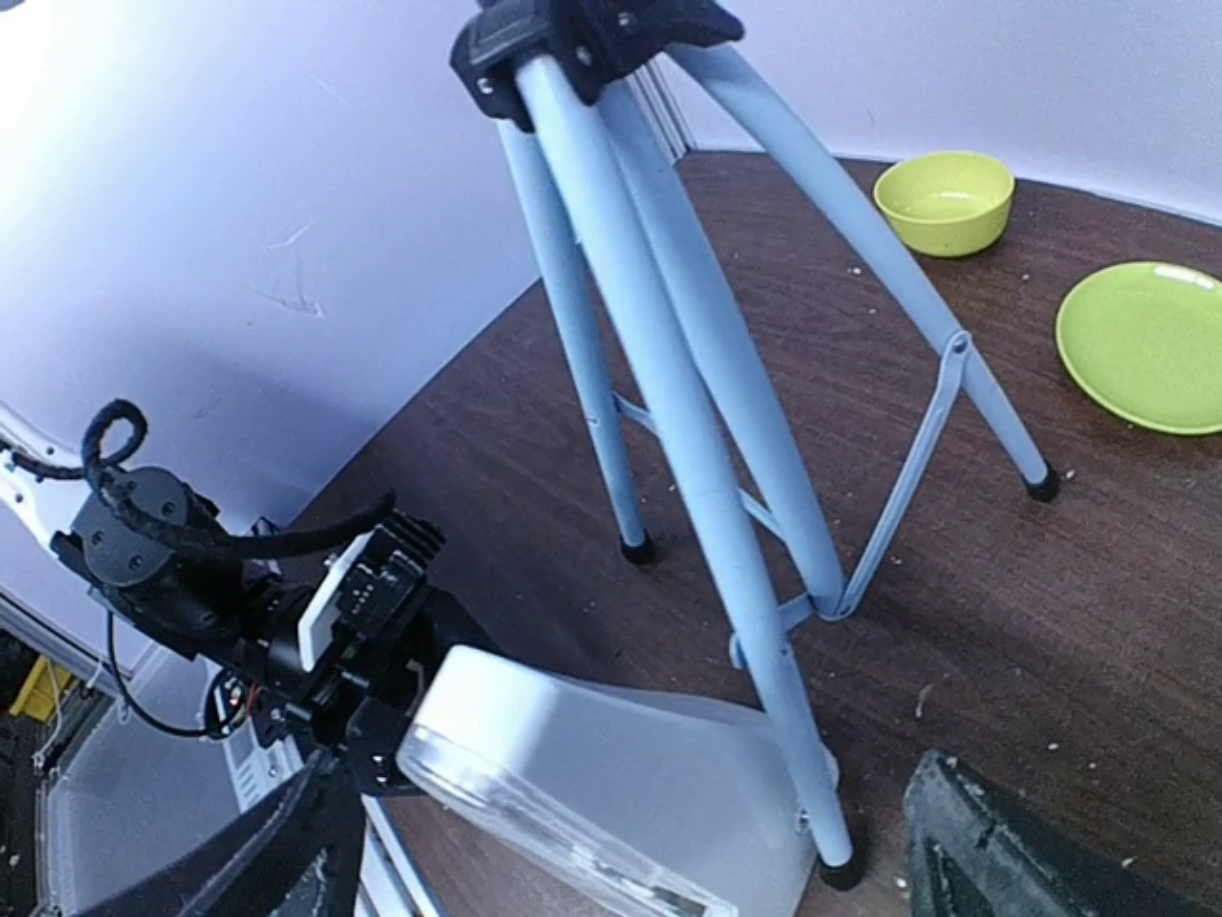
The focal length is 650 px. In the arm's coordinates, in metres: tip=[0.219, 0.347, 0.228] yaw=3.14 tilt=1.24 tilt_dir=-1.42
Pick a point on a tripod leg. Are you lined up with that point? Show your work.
Tripod leg: pixel (575, 142)
Going straight down, the gripper lands at: (841, 894)
Error right in the picture ≈ 0.021 m (measured parallel to the ground, though from here the point appears left of the landing spot)
Error up in the picture ≈ 0.096 m
Picture right, in the arm's axes = (cos(yaw), sin(yaw)) = (cos(3.14), sin(3.14)) = (-1.000, 0.002)
Picture up, in the arm's axes = (-sin(yaw), cos(yaw)) = (-0.002, -1.000)
Move = error right × picture right + error up × picture up = 0.021 × (-1.000, 0.002) + 0.096 × (-0.002, -1.000) = (-0.021, -0.096) m
Goal = tip + move = (0.219, 0.347) + (-0.021, -0.096) = (0.198, 0.251) m
Distance to move = √((-0.021)² + (-0.096)²) = 0.098 m
Lined up (within 0.02 m)? 0.098 ≥ 0.02, so no
